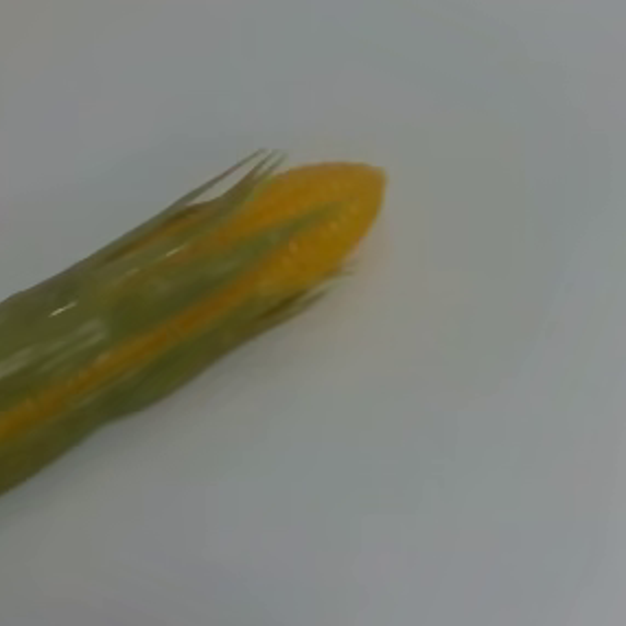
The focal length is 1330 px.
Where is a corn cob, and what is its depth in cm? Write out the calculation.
Position in the image: (97, 335)
Edges: (70, 267), (148, 404)
Size in the image = sqrt((148 - 70)^2 + (404 - 267)^2) = 158 px
Physical size: about 4.8 cm
Depth = focal length * physical size / size in the image = 1330 * 4.8 / 158 = 40.4 cm
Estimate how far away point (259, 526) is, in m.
0.39
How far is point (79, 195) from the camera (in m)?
0.47
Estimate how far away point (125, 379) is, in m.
0.40
